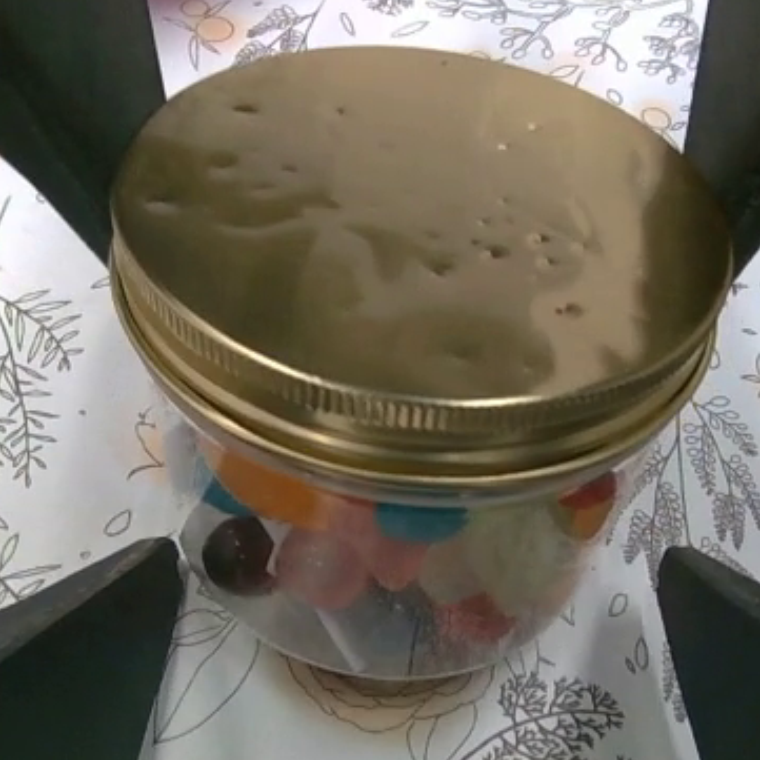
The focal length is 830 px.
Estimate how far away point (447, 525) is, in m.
0.10
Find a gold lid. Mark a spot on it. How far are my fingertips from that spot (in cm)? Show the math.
Where the fingertips would meet: pixel (415, 560), depth ~ 14.9 cm
Gold lid: pixel (405, 264), depth ~ 10.0 cm
Forward = object depth - fingertip depth = 10.0 - 14.9 = -4.9 cm
Right of the fingertips ~ -0.1 cm
Down from the fingertips ~ -4.2 cm
Straight-line distance = sqrt(forward**2 + right**2 + down**2) = sqrt((-4.9)**2 + (-0.1)**2 + (-4.2)**2) = 6.5 cm
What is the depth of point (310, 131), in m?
0.12
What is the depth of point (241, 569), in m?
0.12
